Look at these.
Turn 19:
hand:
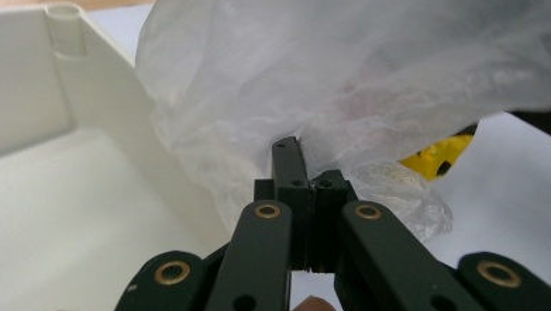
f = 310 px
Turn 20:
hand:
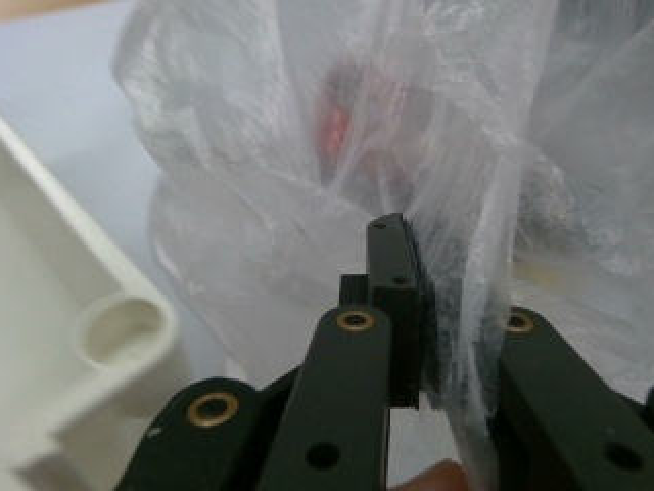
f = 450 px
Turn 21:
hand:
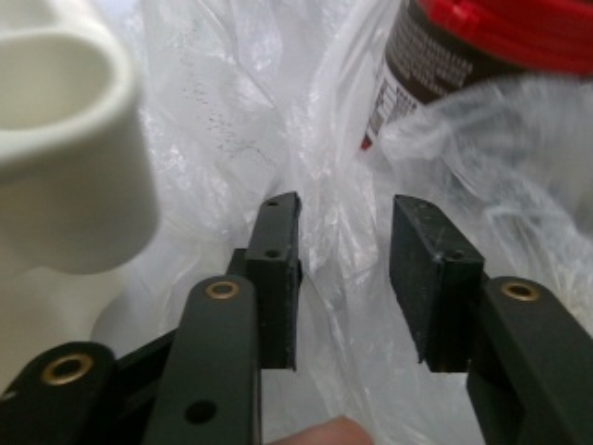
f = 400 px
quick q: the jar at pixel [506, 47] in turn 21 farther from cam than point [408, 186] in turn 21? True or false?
False

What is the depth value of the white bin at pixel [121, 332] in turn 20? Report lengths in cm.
The camera sees the white bin at pixel [121, 332] in turn 20 at a depth of 9.5 centimeters.

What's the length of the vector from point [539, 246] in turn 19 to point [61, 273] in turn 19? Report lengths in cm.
Measured in 3D, the distance from point [539, 246] in turn 19 to point [61, 273] in turn 19 is 32.1 centimeters.

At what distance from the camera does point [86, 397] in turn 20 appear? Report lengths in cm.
In camera coordinates, point [86, 397] in turn 20 has a depth of 8.5 centimeters.

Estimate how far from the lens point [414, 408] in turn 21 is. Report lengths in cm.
Point [414, 408] in turn 21 lies at roughly 9.1 centimeters from the camera.

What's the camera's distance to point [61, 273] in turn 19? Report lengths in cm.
The distance from the camera to point [61, 273] in turn 19 is 15.1 centimeters.

